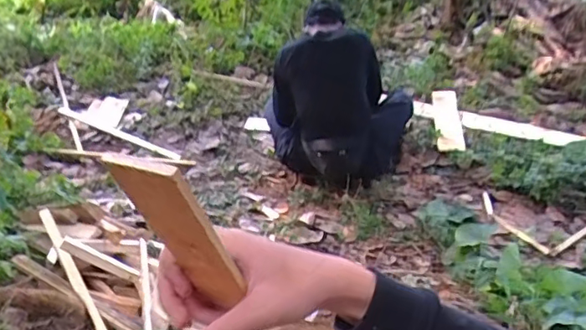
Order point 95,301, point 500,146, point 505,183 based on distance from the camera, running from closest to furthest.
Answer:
point 95,301, point 505,183, point 500,146

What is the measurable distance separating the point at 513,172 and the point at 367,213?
2.383ft

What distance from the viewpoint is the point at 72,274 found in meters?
1.416

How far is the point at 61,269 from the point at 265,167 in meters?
1.346

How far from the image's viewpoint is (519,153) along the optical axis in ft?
8.488

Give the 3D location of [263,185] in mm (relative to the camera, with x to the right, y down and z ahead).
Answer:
(-136, 94, 2545)

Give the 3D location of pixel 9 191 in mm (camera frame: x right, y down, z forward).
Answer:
(-978, 91, 1917)

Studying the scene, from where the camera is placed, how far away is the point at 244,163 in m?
2.780

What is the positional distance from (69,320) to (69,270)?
0.663ft

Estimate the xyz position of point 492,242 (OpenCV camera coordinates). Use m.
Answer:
(0.736, 0.285, 2.046)

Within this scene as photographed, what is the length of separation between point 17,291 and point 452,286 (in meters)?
1.190

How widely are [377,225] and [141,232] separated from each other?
93.0 cm

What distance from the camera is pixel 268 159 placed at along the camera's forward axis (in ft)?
9.084

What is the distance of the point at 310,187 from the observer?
248.0 cm

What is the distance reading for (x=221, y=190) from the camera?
2.500 meters

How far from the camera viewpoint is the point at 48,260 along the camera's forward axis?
1435 millimetres

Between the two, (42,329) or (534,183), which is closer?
(42,329)

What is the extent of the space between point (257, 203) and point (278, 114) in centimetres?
46.3

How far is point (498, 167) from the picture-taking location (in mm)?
2535

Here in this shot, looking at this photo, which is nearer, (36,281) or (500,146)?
(36,281)

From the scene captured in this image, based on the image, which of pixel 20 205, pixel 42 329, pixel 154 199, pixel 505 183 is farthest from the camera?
pixel 505 183

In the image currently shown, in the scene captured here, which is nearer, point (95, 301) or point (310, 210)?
point (95, 301)

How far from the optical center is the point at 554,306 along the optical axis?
1.320 meters
